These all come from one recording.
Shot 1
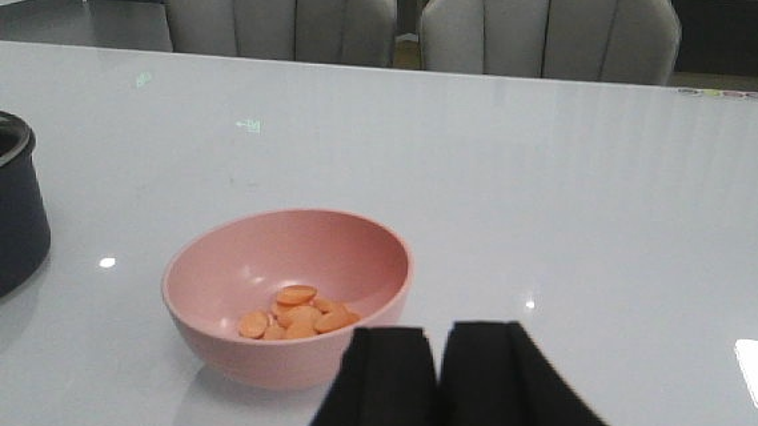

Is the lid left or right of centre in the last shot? Left
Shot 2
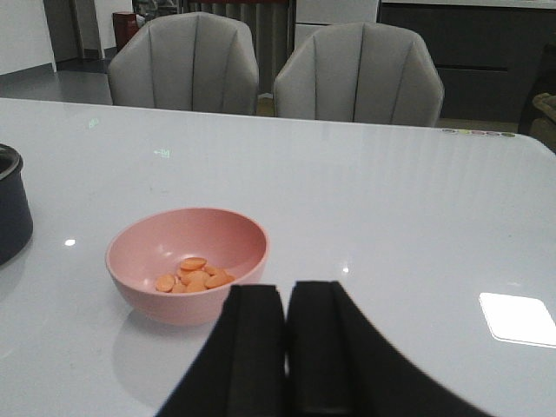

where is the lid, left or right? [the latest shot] Left
